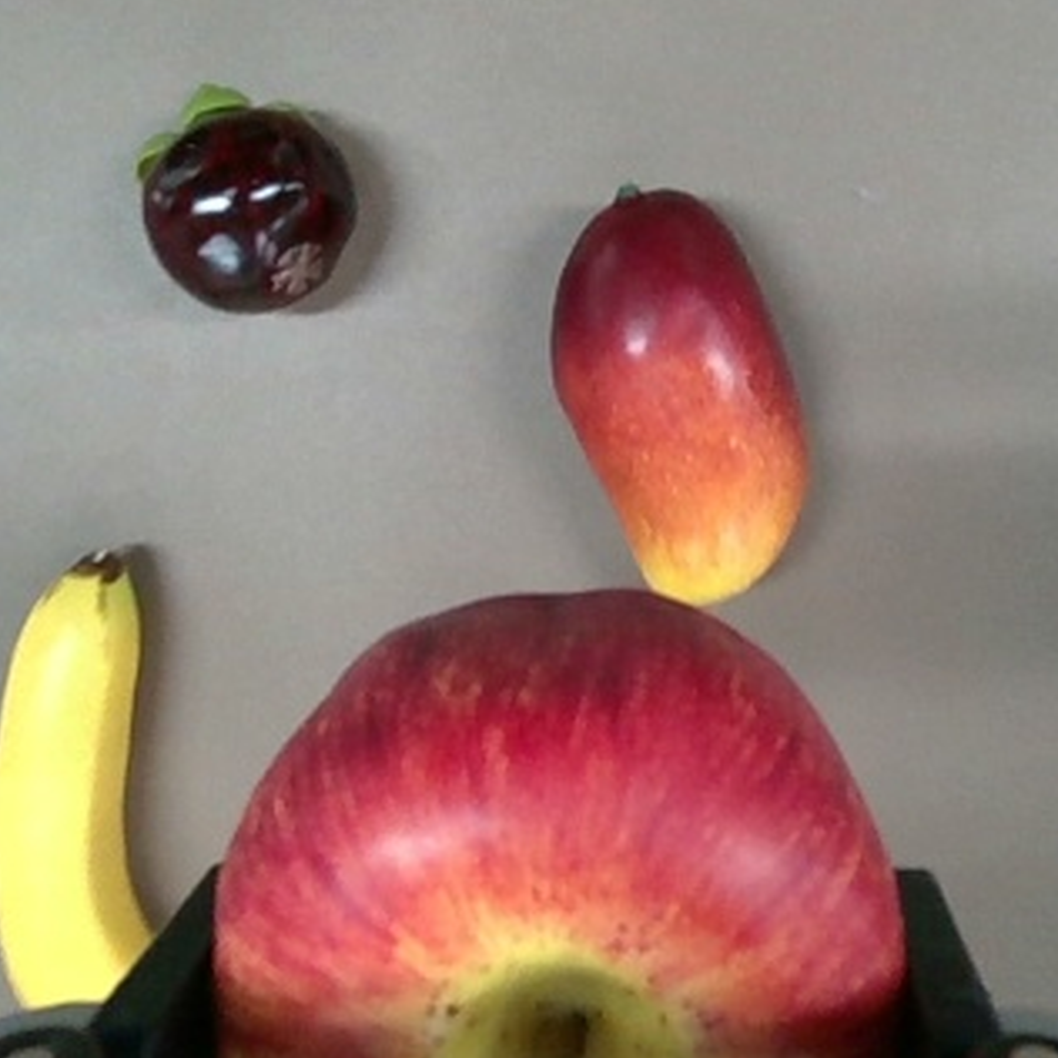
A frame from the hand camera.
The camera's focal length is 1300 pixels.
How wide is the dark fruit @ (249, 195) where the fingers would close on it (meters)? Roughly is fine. 0.06 meters
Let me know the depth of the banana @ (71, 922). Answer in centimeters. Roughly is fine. 41 centimeters
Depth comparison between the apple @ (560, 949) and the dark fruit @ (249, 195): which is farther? the dark fruit
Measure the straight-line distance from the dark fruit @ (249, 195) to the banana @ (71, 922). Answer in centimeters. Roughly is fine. 23 centimeters
